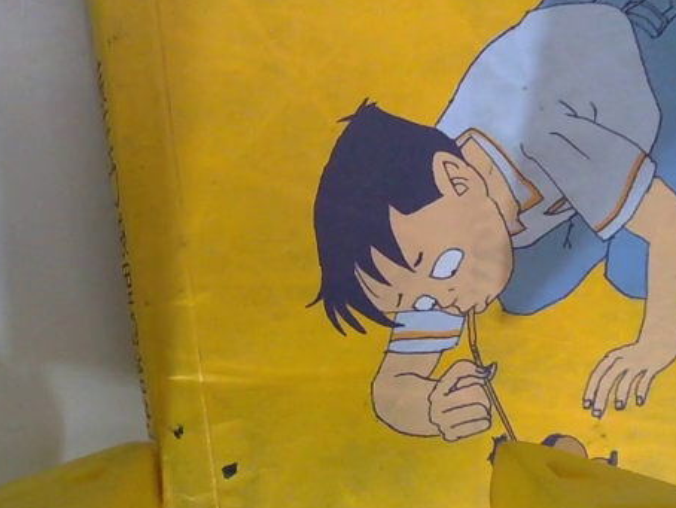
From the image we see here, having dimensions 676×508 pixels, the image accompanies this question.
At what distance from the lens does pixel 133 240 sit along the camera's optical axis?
8.6 cm

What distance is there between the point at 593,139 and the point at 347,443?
69 mm

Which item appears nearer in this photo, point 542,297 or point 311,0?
point 311,0

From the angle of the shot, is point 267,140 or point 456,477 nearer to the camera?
point 267,140

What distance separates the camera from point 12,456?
0.09 metres

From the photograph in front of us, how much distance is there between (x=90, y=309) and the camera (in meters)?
0.09

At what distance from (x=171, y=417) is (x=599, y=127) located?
8.9 cm

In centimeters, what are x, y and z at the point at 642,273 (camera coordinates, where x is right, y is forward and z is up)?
(6.0, 11.7, -0.4)

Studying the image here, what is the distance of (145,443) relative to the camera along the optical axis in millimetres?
90

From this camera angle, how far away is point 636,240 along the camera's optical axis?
0.11 m

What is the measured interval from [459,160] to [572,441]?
64 mm

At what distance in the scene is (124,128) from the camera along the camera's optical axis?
0.08 metres

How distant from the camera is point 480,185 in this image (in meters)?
0.10

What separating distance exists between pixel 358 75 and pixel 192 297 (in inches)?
1.67

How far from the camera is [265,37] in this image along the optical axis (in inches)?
3.33

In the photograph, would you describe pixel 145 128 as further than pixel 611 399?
No

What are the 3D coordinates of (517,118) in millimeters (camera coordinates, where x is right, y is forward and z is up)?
(31, 101, 23)

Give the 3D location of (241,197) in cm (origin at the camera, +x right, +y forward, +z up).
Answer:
(-1.5, 8.9, 0.9)

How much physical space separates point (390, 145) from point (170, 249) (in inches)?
1.51

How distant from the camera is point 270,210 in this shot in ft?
0.30

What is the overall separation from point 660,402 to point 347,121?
93mm
